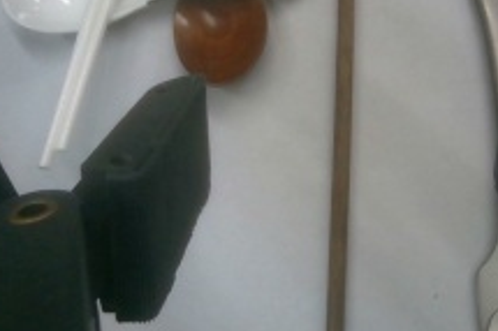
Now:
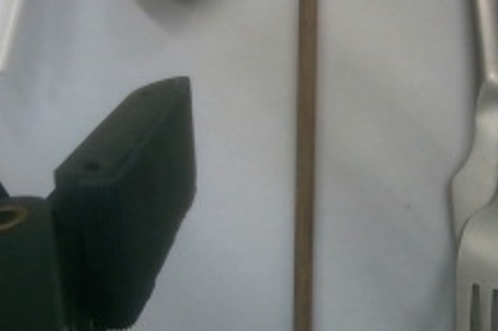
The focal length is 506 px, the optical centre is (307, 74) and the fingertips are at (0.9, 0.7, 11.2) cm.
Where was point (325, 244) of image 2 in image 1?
out of view
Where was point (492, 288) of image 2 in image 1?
out of view
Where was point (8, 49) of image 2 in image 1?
[70, 129]
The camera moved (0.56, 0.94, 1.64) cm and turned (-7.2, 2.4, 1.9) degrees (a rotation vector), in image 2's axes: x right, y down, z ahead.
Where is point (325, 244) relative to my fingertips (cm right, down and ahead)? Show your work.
In image 1: out of view, so can't triangulate
Depth ≈ 16.3 cm
Right of the camera = (x - centre x) * depth / focal length = (325 - 307) * 16.3 / 506 = 0.6 cm
Down from the camera = (y - centre y) * depth / focal length = (244 - 74) * 16.3 / 506 = 5.5 cm
Offset = (right, down, depth) - fingertips = (0.6, 5.5, 16.3) - (0.9, 0.7, 11.2) = (-0.3, 4.8, 5.1) cm
If I closed now, would that point be between the fingertips? no
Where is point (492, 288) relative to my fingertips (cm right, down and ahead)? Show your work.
In image 1: out of view, so can't triangulate
Depth ≈ 14.7 cm
Right of the camera = (x - centre x) * depth / focal length = (492 - 307) * 14.7 / 506 = 5.4 cm
Down from the camera = (y - centre y) * depth / focal length = (288 - 74) * 14.7 / 506 = 6.2 cm
Offset = (right, down, depth) - fingertips = (5.4, 6.2, 14.7) - (0.9, 0.7, 11.2) = (4.5, 5.5, 3.5) cm
If I closed now, would that point be between the fingertips? no
